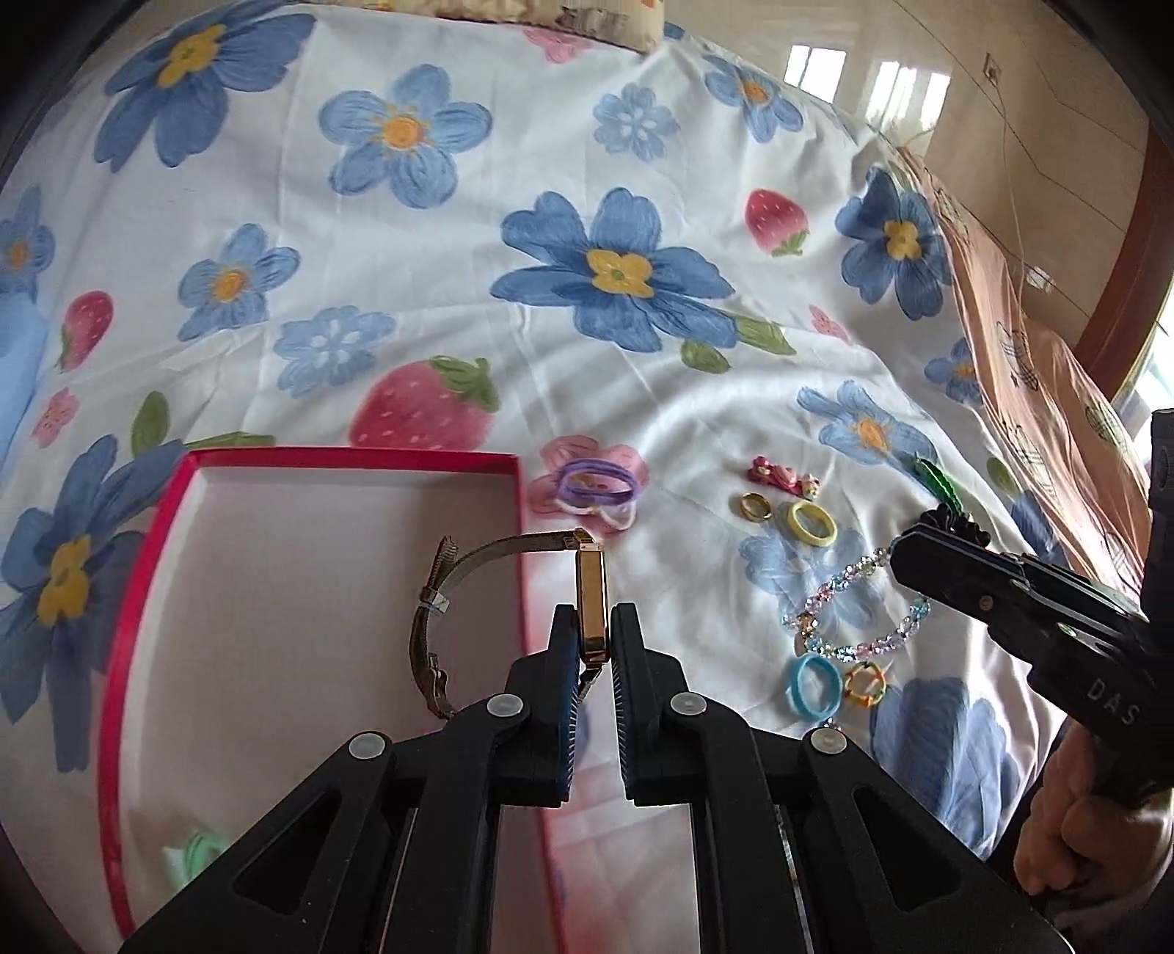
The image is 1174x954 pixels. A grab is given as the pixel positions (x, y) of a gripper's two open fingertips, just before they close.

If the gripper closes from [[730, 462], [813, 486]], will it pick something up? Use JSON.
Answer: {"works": true}

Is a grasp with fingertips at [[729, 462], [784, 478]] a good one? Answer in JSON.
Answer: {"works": false, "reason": "finger_hits_object"}

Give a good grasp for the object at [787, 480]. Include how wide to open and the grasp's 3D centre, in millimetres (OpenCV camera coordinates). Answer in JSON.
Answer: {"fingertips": [[730, 462], [813, 489]], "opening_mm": 70, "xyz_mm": [132, -20, 315]}

